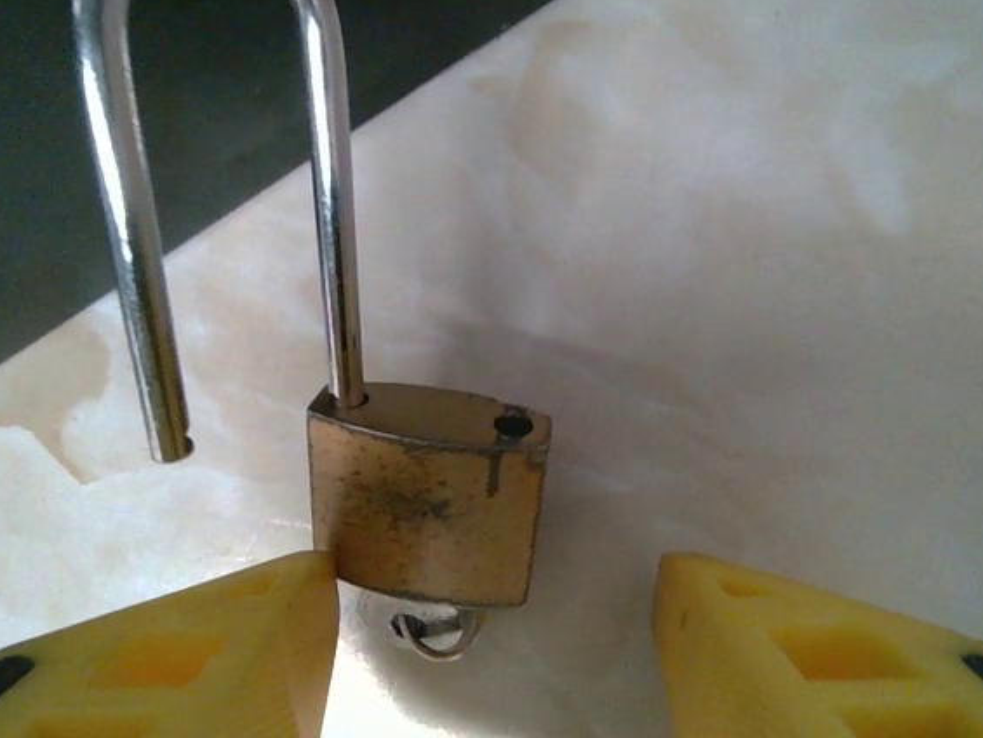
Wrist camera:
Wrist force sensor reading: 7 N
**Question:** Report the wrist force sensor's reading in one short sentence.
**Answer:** The wrist force sensor reads 7 N.

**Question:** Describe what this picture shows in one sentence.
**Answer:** A worn brass padlock with its long shackle unlocked lies on a pale, marbled surface between two yellow gripper fingers.

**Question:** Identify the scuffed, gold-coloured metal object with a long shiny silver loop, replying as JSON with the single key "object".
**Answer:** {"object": "padlock"}

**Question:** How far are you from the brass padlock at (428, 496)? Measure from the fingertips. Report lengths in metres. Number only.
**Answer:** 0.019

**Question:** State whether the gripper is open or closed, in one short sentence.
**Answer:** The gripper is open.

